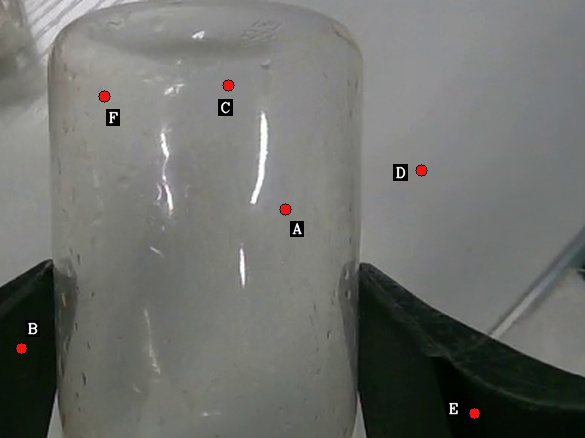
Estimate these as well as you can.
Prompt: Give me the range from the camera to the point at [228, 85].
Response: 130 millimeters.

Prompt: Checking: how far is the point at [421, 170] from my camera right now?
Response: 247 millimeters.

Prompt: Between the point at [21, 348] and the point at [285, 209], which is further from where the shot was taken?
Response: The point at [285, 209].

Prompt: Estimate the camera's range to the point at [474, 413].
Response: 75 millimeters.

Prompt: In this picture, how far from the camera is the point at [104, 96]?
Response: 129 millimeters.

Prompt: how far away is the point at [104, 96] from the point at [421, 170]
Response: 152 millimeters.

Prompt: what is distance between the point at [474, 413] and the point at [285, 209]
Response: 73 millimeters.

